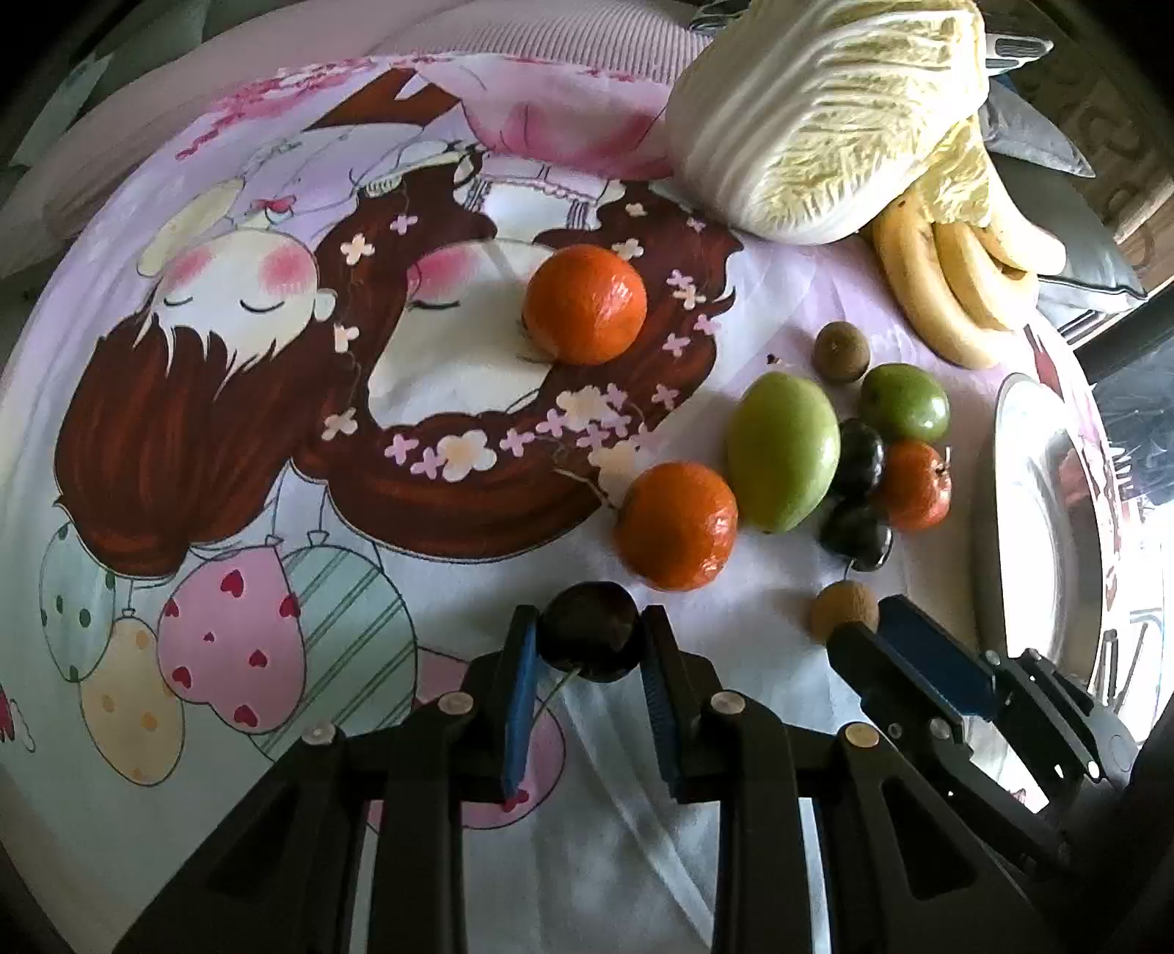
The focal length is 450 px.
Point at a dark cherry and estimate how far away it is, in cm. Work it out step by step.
Location: (589, 640)
Opposite edges: (590, 581), (590, 680)
Size in pixels = 680 - 581 = 99 px
Physical size ~ 2.7 cm
Distance = focal length * physical size / size in pixels = 450 * 2.7 / 99 = 12.3 cm
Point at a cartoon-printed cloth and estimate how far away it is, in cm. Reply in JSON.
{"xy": [221, 456], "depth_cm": 11.7}
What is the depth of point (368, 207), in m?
0.144
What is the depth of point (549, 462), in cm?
14.0
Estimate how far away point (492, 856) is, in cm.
10.5
